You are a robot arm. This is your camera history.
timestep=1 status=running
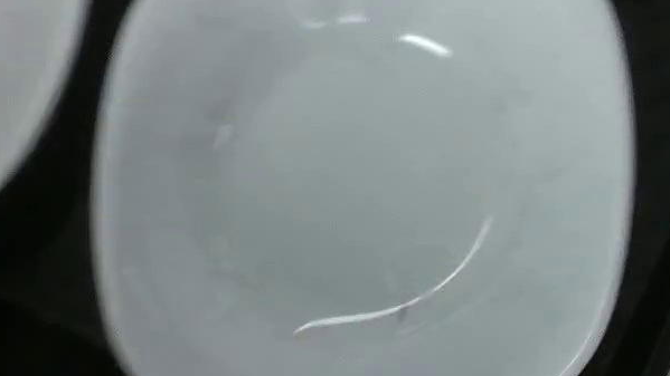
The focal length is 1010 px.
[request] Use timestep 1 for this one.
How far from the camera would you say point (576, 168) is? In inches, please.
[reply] Approximately 9.5 inches
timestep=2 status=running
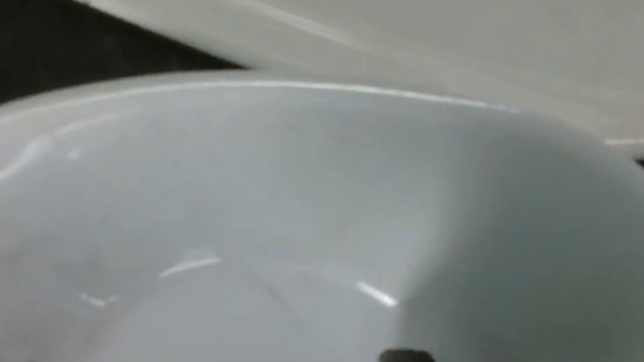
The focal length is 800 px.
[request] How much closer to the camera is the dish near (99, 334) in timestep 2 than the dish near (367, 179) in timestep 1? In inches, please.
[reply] 5.5 inches
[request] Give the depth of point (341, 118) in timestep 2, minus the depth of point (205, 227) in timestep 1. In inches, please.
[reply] -5.7 inches
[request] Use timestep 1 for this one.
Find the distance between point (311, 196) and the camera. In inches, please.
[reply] Approximately 10.3 inches
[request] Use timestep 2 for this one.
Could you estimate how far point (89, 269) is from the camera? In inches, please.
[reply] Approximately 4.6 inches
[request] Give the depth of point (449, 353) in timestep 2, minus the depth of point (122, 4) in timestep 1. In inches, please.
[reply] -6.0 inches
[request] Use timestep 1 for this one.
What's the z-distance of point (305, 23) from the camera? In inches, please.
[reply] Approximately 10.3 inches
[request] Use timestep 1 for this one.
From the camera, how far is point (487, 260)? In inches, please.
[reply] Approximately 10.0 inches
